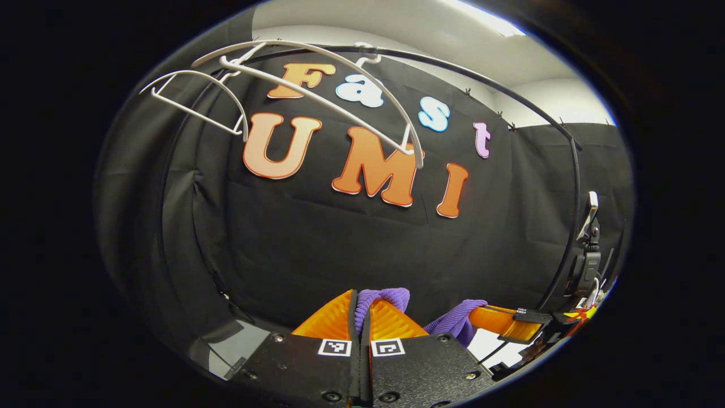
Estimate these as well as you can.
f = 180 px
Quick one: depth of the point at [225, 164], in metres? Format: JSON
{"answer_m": 0.618}
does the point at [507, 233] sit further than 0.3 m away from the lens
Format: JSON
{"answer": true}
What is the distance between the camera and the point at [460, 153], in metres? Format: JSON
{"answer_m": 0.746}
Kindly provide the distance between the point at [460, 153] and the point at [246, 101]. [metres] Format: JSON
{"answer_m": 1.047}
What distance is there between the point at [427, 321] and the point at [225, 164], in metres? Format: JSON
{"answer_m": 1.359}
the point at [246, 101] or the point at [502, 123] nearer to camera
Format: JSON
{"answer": "point at [246, 101]"}
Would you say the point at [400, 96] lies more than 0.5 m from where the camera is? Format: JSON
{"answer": true}
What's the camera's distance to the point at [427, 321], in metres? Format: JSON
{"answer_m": 0.761}
